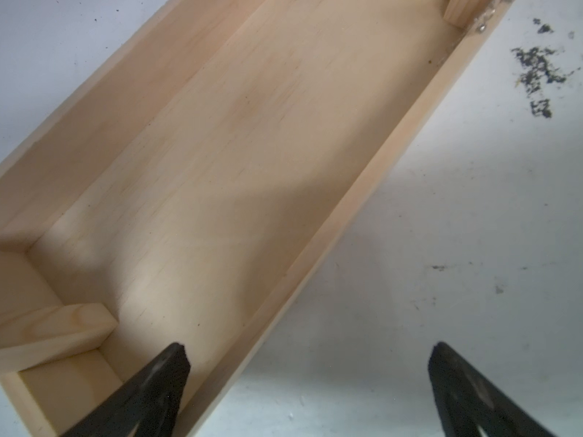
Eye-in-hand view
What distance separates the spot at (375, 229) from the camera (inches)?
~5.2 in
What distance separates the spot at (291, 114) from the camera (inches)?
~6.1 in
What distance separates the spot at (37, 359) from the camera (inches)?
~4.3 in
What distance separates the spot at (190, 133) from the camera (inches)?
~6.5 in
What distance separates the spot at (231, 227) from the camera (inches)?
~5.6 in
